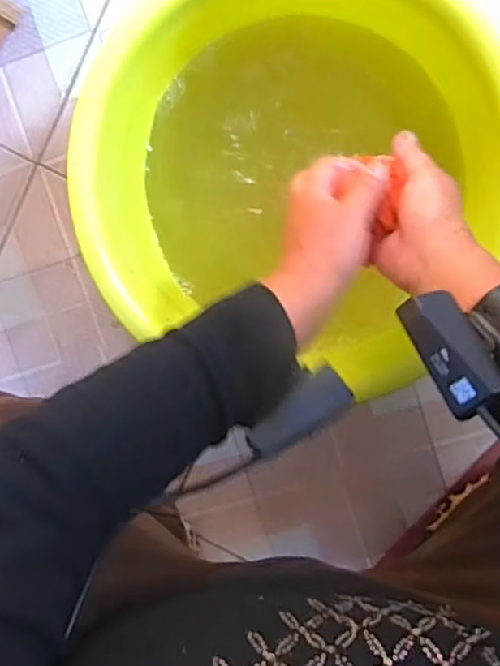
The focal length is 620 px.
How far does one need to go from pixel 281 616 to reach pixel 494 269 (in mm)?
235

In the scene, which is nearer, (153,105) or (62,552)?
(62,552)

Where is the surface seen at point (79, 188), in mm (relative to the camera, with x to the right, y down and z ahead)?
(-145, -124, 524)

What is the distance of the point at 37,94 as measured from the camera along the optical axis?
654mm

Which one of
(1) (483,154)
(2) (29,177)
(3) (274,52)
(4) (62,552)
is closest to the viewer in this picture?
(4) (62,552)

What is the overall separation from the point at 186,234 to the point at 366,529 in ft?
1.270

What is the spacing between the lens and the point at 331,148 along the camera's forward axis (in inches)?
22.51

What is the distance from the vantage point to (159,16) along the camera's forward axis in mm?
482

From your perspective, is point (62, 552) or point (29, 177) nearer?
point (62, 552)

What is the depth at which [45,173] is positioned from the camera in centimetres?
66.9

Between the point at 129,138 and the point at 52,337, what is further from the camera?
the point at 52,337

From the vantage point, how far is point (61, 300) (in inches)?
27.55

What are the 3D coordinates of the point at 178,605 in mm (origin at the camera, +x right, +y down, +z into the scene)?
(-32, 120, 284)

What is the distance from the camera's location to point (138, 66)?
0.510m

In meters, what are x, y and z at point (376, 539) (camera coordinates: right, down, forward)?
(0.142, 0.231, 0.712)

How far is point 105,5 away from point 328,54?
10.15 inches

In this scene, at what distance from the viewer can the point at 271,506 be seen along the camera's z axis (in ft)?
2.358

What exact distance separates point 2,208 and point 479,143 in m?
0.498

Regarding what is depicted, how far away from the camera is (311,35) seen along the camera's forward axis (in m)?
0.531

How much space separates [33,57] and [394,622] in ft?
2.092

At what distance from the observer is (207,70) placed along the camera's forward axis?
56.3 cm

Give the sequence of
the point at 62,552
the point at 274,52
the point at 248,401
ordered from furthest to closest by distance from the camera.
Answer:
the point at 274,52 → the point at 248,401 → the point at 62,552

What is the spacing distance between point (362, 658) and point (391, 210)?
0.292 meters
